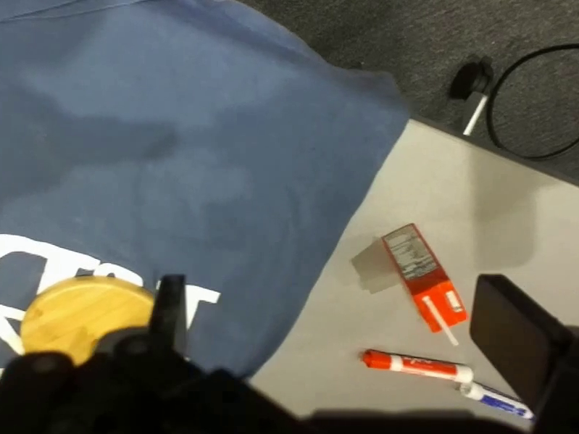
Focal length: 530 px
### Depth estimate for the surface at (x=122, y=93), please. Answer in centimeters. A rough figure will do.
~41cm

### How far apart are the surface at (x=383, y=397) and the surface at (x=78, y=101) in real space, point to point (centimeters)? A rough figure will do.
~46cm

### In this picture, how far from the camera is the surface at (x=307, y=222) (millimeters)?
~491mm

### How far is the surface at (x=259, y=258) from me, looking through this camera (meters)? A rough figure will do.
~0.51m

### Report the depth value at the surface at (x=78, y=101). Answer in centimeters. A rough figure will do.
~41cm

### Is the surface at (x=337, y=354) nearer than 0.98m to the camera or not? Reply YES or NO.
YES

